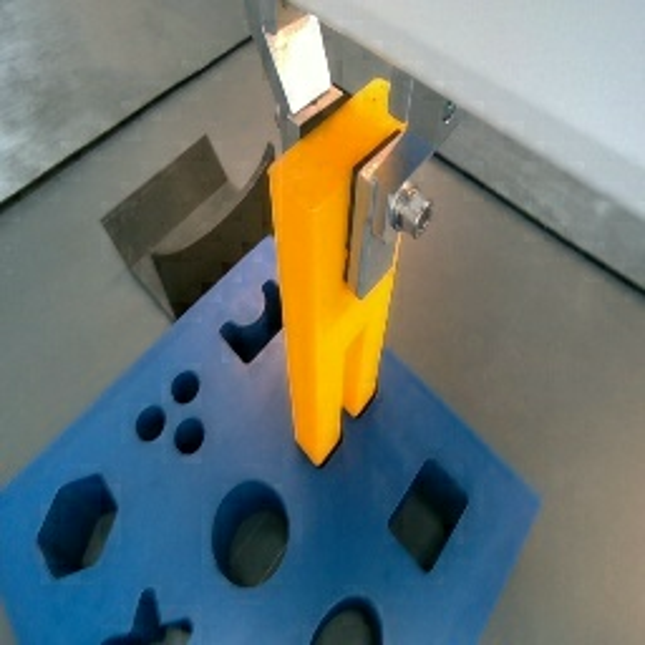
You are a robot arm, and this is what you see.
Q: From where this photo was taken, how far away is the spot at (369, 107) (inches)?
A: About 5.1in.
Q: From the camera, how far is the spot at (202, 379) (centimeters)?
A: About 25.4cm.
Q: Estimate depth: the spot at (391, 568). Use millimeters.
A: About 204mm.
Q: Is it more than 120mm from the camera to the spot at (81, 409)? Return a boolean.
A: True
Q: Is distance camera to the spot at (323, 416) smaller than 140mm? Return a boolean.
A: False
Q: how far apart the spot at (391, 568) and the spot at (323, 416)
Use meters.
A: About 0.073m.
